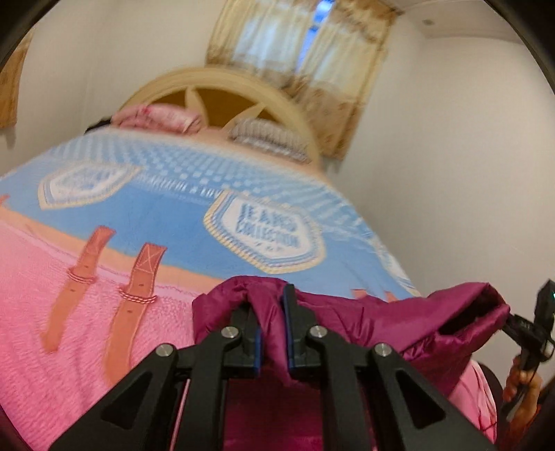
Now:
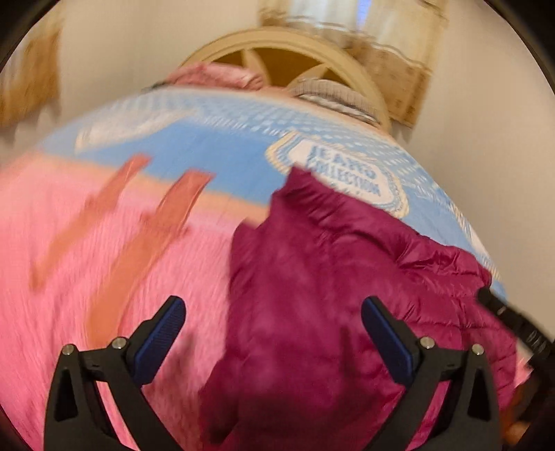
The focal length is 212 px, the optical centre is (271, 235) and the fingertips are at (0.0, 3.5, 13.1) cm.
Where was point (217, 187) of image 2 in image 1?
[170, 258]
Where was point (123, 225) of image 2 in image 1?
[107, 294]
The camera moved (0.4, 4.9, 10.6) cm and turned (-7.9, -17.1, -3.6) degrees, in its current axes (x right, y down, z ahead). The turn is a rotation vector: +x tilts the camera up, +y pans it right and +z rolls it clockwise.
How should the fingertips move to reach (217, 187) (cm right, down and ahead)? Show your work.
Same point in image 1: (170, 258)
Lens distortion: too large to triangulate
Depth ≈ 28.0 cm
Right of the camera ≈ -7.4 cm
Down from the camera ≈ -6.7 cm
Offset = (right, down, depth) - fingertips = (-7.4, -6.7, 28.0) - (0.0, 3.5, 13.1) = (-7.4, -10.2, 14.9) cm
If I closed now, would that point be between the fingertips? no
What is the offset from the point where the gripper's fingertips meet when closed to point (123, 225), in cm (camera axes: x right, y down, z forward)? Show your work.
Same point in image 1: (107, 294)
Lens distortion: too large to triangulate
Depth ≈ 19.6 cm
Right of the camera ≈ -16.6 cm
Down from the camera ≈ -1.2 cm
Offset = (right, down, depth) - fingertips = (-16.6, -1.2, 19.6) - (0.0, 3.5, 13.1) = (-16.6, -4.7, 6.5) cm
If I closed now, would that point be between the fingertips? no
